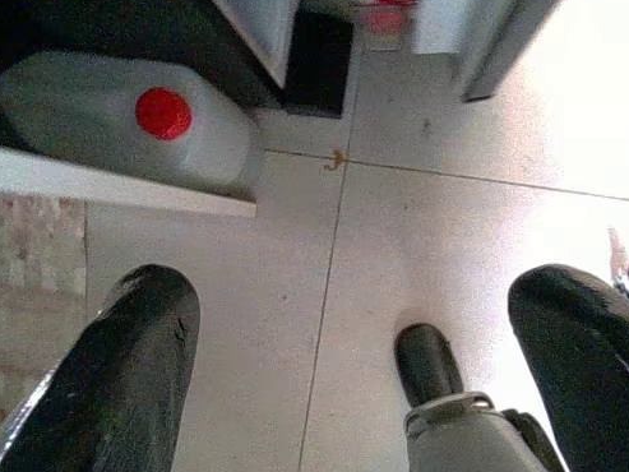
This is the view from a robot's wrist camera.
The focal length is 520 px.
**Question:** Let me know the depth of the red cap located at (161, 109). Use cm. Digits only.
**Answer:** 43.5

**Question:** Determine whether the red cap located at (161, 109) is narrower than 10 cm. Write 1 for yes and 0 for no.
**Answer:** 1

